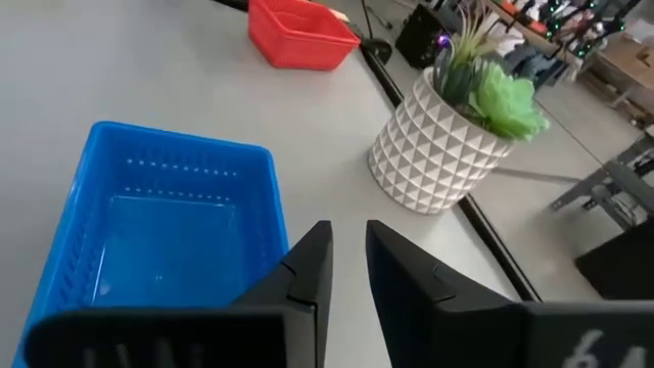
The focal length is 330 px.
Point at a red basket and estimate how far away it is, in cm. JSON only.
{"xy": [302, 39], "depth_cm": 44.7}
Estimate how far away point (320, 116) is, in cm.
44.3
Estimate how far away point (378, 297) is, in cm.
9.2
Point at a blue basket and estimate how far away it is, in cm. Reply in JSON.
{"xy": [171, 239], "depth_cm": 23.1}
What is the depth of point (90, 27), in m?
0.360
